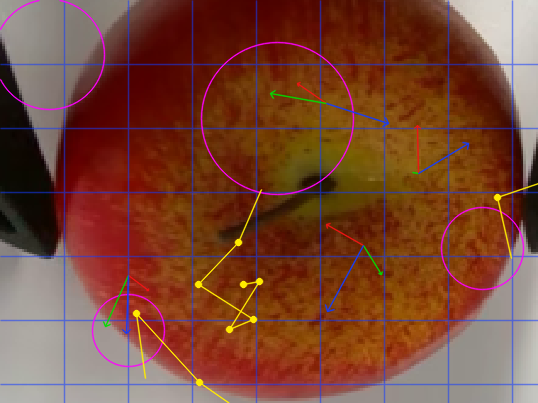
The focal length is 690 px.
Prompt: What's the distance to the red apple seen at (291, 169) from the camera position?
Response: 100 millimeters

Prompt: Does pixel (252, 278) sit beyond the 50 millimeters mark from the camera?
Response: Yep

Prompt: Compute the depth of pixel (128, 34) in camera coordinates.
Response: 102 millimeters

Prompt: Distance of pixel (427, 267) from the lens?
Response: 104 millimeters

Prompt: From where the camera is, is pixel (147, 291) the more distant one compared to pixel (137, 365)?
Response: Nope

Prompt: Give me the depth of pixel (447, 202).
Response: 102 millimeters

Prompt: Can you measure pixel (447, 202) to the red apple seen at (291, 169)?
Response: 24 millimeters

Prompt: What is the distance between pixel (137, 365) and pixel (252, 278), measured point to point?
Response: 87 millimeters

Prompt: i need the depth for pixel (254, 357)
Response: 107 millimeters

